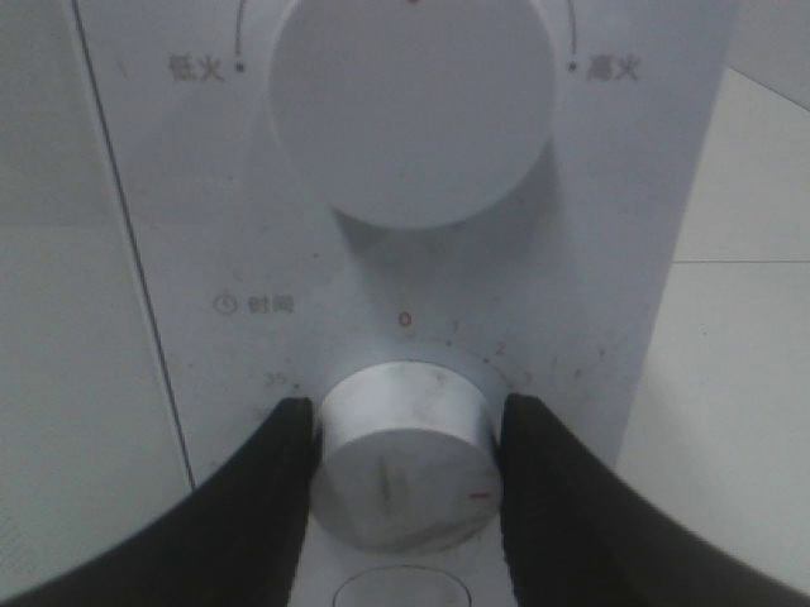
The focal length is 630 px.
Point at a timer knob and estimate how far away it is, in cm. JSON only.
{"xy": [405, 462], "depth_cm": 11.2}
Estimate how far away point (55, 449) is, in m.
0.134
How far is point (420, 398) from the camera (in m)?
0.115
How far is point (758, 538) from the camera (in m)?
0.240
